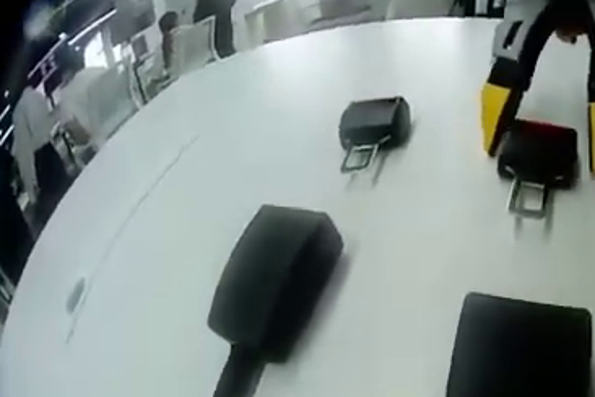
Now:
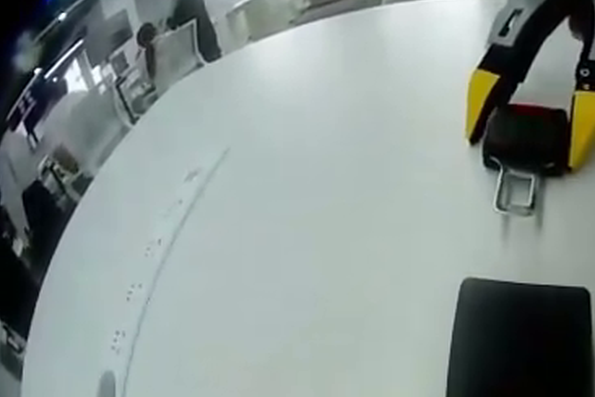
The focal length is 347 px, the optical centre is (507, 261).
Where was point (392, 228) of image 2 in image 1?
[272, 174]
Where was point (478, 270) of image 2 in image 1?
[306, 200]
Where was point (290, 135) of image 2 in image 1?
[244, 115]
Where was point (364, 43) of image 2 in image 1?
[329, 50]
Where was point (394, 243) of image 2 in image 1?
[268, 182]
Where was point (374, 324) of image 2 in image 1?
[234, 229]
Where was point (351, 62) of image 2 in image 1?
[311, 65]
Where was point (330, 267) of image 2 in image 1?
[227, 196]
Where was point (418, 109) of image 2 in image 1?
[332, 99]
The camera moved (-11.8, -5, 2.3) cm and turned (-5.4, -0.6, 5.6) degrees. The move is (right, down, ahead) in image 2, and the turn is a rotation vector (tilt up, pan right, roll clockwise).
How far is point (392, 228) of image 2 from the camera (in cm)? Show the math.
In image 1: (272, 174)
Lens distortion: too large to triangulate
Depth ≈ 18.4 cm
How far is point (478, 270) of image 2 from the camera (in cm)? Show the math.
In image 1: (306, 200)
Lens distortion: too large to triangulate
Depth ≈ 17.0 cm
